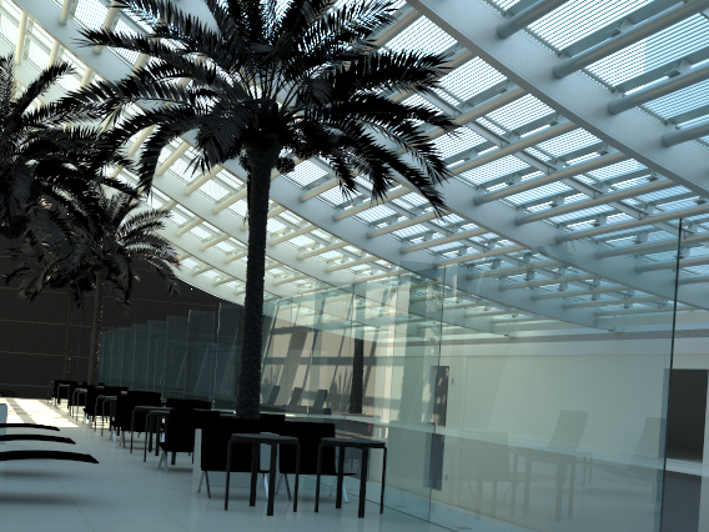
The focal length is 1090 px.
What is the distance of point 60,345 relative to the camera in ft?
139

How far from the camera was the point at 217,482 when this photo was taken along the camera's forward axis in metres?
13.1

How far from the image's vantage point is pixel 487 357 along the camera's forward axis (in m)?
10.1

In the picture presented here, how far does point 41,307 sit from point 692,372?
24375 mm

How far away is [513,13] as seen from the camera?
591 inches

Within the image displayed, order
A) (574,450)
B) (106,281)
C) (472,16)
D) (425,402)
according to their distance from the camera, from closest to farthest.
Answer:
1. (574,450)
2. (425,402)
3. (472,16)
4. (106,281)

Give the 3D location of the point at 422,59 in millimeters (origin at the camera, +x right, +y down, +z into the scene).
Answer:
(853, -2572, 14109)

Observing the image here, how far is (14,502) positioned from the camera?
10.4 m

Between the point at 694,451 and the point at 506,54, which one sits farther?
the point at 694,451

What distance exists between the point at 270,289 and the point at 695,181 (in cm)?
2431

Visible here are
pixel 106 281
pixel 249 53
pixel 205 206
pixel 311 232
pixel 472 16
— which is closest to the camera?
pixel 249 53

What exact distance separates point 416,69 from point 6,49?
20472mm

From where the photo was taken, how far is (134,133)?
1444cm

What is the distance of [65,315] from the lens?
140 feet

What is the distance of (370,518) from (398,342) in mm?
1825

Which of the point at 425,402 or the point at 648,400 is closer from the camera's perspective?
the point at 648,400

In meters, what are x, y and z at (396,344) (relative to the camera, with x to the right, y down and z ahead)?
(0.42, 0.80, 11.02)

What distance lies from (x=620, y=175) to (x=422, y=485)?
906 cm

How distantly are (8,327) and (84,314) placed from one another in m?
2.94

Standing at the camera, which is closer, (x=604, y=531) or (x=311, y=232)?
(x=604, y=531)

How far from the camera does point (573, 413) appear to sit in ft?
28.1

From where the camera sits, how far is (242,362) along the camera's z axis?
548 inches

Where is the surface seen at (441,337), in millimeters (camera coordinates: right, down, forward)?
(890, 744, 11174)
